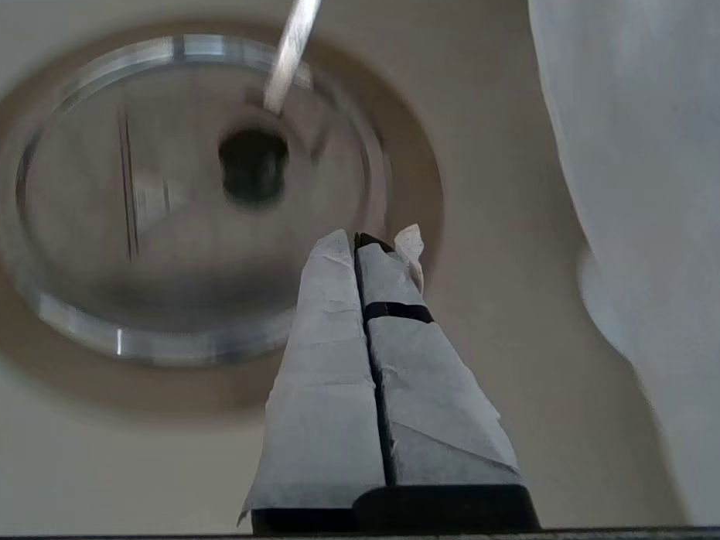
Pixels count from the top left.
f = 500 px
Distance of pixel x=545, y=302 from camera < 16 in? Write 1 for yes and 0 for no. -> 1
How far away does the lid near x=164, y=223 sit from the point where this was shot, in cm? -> About 30 cm from the camera.
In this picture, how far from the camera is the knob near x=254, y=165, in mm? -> Roughly 294 mm.
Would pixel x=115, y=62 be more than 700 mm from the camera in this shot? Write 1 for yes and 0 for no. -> 0
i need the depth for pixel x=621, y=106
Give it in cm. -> Somewhere near 25 cm.
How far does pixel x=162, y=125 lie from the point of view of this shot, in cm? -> Its depth is about 33 cm.
